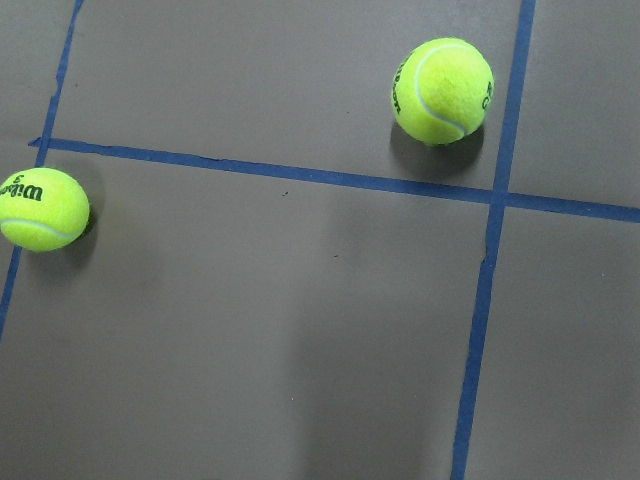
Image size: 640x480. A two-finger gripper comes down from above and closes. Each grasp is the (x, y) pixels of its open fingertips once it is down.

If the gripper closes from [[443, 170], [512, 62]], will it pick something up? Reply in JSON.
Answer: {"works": false, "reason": "slips"}

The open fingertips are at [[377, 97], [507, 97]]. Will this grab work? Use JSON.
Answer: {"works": true}

